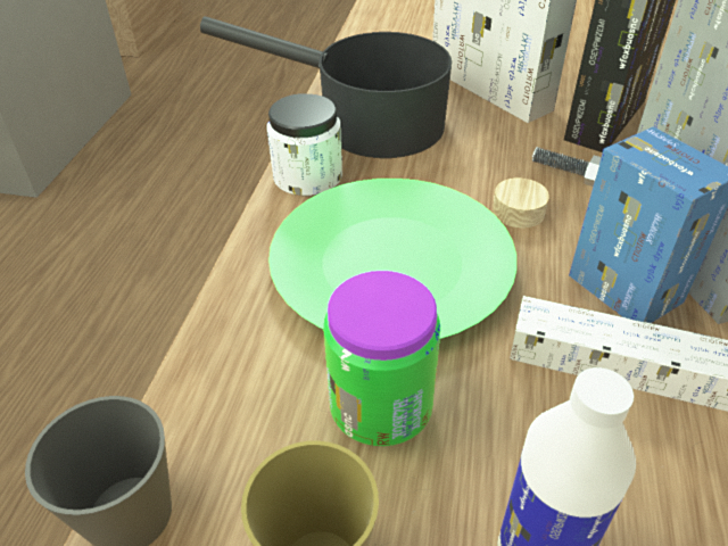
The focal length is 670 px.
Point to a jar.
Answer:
(305,143)

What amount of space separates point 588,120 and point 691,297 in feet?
0.93

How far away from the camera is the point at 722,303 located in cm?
63.4

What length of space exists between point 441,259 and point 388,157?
20.6cm

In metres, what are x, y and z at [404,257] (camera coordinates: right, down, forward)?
(0.043, -0.016, 0.717)

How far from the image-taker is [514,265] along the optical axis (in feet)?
2.24

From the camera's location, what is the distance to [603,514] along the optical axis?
0.39 meters

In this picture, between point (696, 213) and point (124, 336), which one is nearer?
point (696, 213)

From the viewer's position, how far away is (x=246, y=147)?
6.959 feet

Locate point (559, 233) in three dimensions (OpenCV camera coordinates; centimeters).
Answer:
(21.9, -4.4, 74.9)

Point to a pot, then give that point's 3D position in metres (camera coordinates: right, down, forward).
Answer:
(374, 69), at (0.015, -0.289, 0.950)

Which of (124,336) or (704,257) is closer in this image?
(704,257)

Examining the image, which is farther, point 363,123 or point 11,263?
point 11,263

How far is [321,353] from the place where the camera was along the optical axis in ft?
2.06

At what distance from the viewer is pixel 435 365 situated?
1.700ft

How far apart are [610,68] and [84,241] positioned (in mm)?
1454

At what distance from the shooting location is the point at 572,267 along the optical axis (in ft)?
2.26

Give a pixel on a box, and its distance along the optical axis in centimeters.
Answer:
(636, 354), 57.0 centimeters

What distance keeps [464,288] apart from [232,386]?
0.25 meters

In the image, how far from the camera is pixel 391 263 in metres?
0.71

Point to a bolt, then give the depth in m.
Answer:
[569,164], 0.813 m
